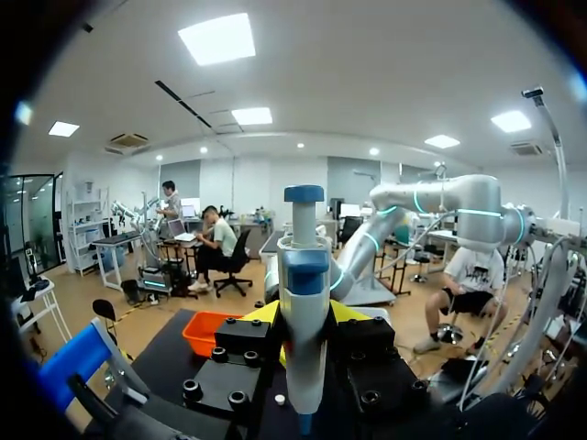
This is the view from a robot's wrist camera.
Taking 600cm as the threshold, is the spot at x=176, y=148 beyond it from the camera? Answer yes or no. No
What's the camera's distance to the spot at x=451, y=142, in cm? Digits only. 285.9
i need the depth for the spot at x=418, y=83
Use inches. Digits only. 56.7
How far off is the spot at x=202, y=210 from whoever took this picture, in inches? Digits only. 202.3
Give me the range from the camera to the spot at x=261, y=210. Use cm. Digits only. 422.3
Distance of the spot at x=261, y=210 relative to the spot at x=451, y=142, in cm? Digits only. 442.9
